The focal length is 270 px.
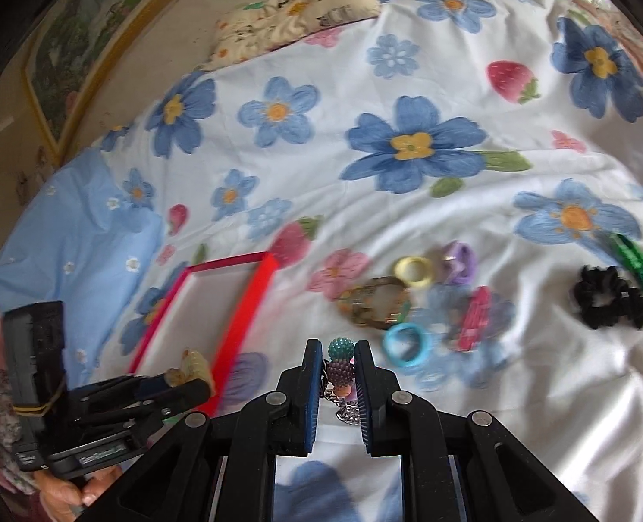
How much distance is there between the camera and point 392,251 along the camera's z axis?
297mm

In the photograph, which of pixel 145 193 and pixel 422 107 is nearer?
pixel 422 107

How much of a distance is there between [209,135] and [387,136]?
1.365 ft

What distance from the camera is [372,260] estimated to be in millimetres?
307

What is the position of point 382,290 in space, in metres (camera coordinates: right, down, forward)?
(0.063, 0.030, 0.268)

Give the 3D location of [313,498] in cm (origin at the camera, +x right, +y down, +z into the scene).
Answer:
(-0.8, 16.4, 13.0)

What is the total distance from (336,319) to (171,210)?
706 mm

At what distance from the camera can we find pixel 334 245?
36.7cm

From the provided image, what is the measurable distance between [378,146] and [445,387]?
45.8cm

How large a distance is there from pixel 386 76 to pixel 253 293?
0.490 m

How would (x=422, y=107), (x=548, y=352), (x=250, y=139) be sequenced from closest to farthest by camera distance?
(x=548, y=352)
(x=422, y=107)
(x=250, y=139)

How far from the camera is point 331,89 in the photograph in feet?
1.564

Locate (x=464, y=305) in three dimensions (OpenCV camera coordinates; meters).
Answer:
(0.127, 0.038, 0.209)

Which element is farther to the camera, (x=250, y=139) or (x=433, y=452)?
(x=250, y=139)

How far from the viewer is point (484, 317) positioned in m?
0.189

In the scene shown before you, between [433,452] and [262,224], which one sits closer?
[433,452]

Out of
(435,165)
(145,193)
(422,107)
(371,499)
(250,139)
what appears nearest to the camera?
(371,499)

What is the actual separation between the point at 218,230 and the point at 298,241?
0.878ft

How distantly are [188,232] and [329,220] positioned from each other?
1.515 feet

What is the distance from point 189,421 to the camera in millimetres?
60

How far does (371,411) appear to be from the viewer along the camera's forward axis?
0.068m

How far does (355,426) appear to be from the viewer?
6.69 inches

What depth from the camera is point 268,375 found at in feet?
0.797
